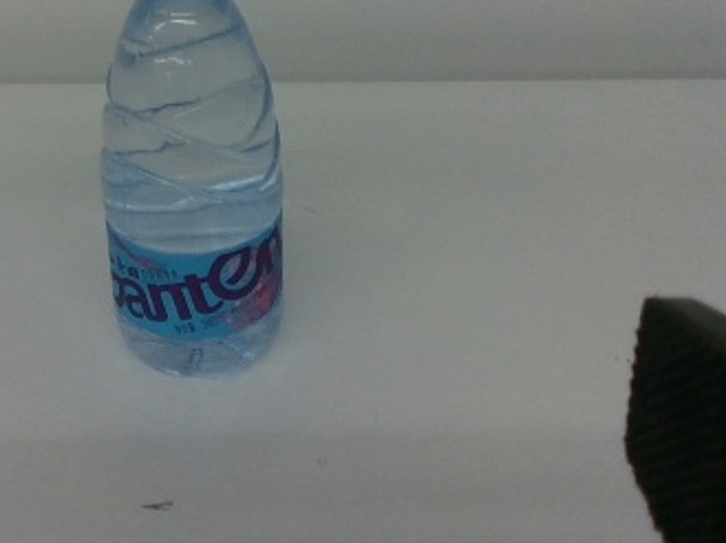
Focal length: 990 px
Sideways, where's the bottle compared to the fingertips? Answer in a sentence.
The lateral shift required before the jaws line up with the bottle is 0.9 inches left.
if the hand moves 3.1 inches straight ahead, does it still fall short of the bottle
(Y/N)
Y
